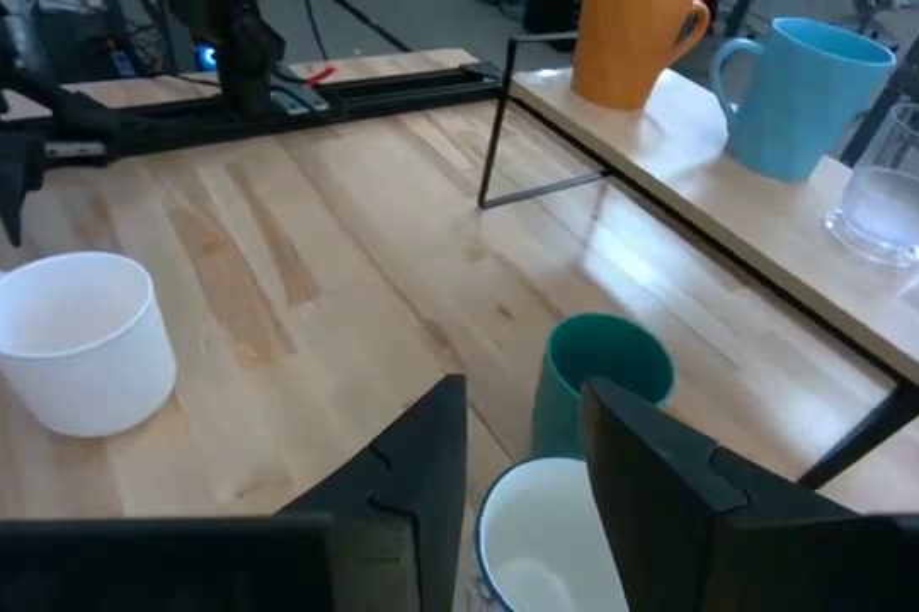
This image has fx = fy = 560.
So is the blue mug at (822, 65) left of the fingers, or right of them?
Right, no doubt.
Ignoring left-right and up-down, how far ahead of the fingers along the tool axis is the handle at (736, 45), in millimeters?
It's 353 mm.
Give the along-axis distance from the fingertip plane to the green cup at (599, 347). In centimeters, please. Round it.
24 cm in the pointing direction.
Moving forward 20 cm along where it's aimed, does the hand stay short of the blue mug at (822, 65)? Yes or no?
Yes
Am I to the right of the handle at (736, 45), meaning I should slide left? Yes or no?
No
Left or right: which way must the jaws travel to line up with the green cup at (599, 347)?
Right, as far as I can tell.
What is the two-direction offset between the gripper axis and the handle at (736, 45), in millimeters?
Move the gripper 174 mm right and 91 mm up.
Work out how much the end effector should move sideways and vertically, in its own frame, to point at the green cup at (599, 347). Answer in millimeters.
It's 64 mm right and 101 mm down.
